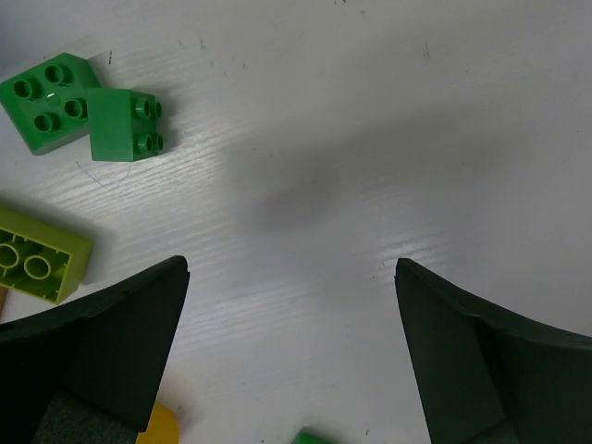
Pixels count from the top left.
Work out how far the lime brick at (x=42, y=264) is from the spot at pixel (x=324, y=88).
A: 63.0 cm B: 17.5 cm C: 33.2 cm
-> B: 17.5 cm
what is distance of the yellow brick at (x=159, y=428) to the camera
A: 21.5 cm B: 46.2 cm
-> A: 21.5 cm
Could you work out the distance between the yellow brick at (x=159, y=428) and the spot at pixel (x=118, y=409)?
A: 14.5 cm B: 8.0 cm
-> A: 14.5 cm
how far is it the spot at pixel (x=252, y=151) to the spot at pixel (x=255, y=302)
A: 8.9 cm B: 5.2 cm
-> A: 8.9 cm
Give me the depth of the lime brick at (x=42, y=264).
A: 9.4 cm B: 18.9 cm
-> B: 18.9 cm
